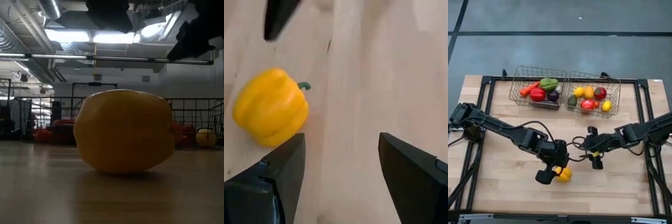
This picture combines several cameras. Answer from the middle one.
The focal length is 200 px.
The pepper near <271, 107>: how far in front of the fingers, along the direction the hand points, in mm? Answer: 96 mm
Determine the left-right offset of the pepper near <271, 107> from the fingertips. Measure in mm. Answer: left: 61 mm
